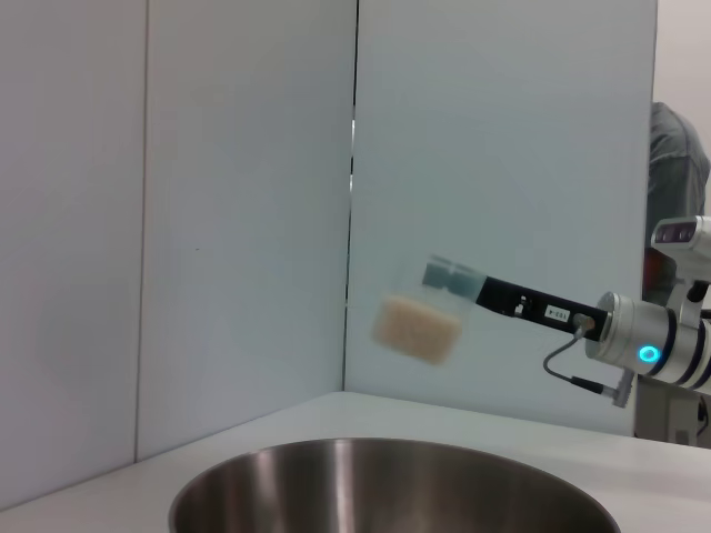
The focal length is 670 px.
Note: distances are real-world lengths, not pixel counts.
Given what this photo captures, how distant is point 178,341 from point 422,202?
0.418 m

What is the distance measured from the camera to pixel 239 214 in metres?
0.786

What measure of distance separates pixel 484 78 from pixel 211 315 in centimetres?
49.0

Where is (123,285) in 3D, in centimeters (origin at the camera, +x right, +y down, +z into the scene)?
(-21.0, 1.6, 63.8)

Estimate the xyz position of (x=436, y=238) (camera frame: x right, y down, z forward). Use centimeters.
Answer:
(12.4, -4.4, 95.1)

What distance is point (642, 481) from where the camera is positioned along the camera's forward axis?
65.9 centimetres

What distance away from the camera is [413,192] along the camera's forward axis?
968 millimetres

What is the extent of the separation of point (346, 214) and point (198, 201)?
1.058 ft

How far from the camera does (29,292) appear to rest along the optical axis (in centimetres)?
55.2

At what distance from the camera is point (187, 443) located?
0.724 meters

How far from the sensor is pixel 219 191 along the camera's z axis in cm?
75.3

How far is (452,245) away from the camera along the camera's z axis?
0.940 meters

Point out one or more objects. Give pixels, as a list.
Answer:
- cup [422,322]

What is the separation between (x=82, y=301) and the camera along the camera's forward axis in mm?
598

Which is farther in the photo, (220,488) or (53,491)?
(53,491)

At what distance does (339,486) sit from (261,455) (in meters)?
0.056

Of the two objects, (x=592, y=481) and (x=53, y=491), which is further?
(x=592, y=481)

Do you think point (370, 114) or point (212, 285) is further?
point (370, 114)
